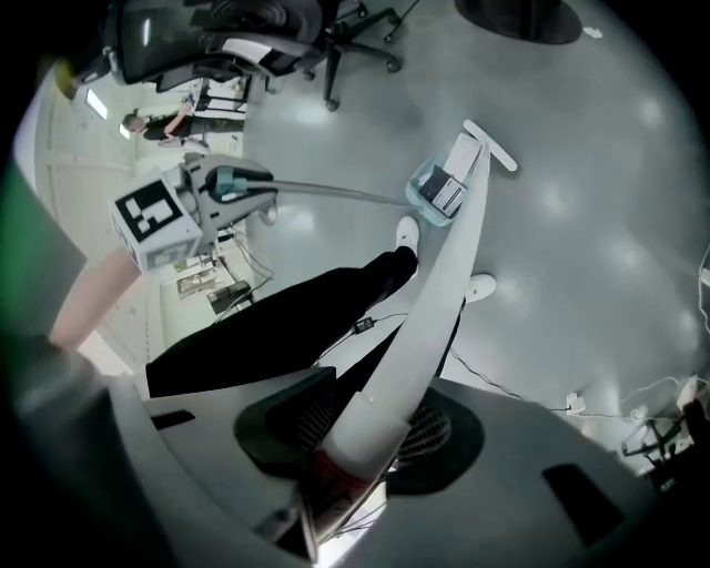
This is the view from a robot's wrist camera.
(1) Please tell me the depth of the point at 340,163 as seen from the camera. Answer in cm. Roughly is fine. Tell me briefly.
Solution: Maybe 88 cm.
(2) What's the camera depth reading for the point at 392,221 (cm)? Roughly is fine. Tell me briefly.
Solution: Maybe 82 cm.
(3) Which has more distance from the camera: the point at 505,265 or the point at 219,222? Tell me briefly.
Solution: the point at 505,265
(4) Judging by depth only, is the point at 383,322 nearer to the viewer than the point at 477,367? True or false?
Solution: False.
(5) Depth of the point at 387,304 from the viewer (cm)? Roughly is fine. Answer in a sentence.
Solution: The depth is 102 cm.
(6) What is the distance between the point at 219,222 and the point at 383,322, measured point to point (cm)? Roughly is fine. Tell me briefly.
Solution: Just about 104 cm.
